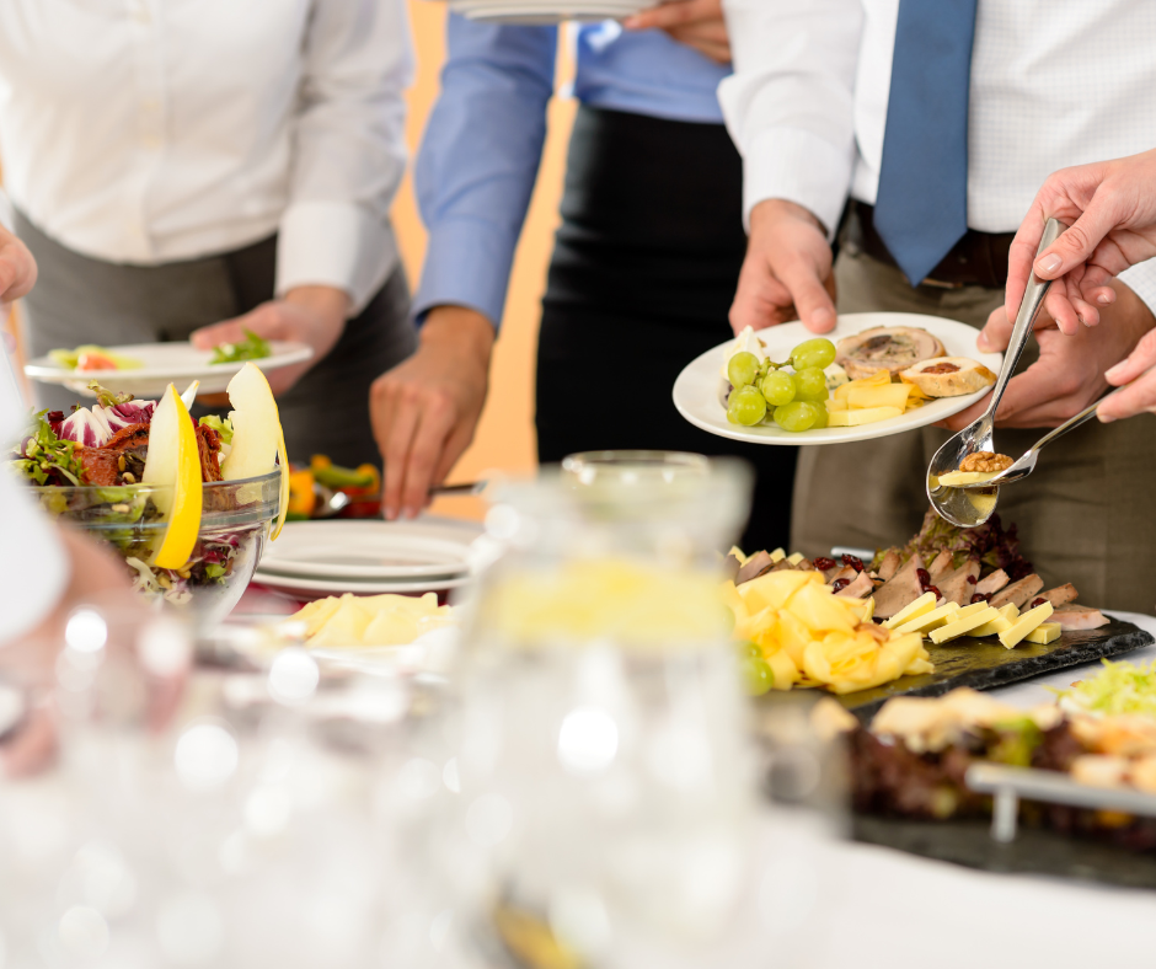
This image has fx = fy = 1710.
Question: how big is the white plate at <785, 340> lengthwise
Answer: 28 cm.

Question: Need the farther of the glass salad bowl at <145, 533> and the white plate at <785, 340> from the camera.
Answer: The white plate.

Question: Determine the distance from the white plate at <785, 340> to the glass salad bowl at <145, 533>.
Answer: 66 cm.

